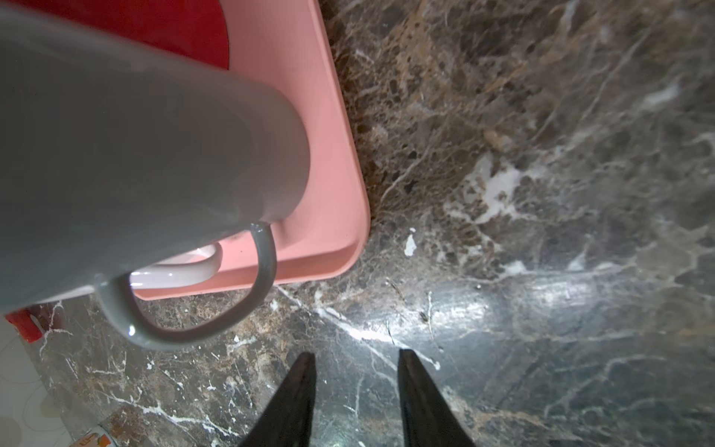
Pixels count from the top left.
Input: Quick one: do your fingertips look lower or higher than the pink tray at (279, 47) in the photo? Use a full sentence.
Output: In the photo, the fingertips appear lower than the pink tray at (279, 47).
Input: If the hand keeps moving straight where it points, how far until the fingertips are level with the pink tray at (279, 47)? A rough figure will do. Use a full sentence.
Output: Looking down the gripper's axis, the fingertips are behind the pink tray at (279, 47) by 10 cm.
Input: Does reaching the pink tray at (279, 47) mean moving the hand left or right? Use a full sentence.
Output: The pink tray at (279, 47) is positioned to the gripper's left.
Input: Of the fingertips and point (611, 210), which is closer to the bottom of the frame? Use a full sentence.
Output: The fingertips are nearer the bottom of the frame than point (611, 210).
